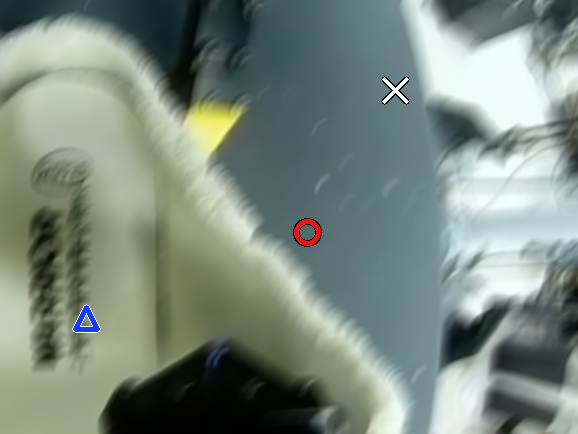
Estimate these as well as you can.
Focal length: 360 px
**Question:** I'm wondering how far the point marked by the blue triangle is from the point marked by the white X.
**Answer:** 234 mm

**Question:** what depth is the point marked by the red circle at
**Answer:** 183 mm

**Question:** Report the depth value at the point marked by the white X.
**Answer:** 240 mm

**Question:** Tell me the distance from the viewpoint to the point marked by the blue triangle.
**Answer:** 98 mm

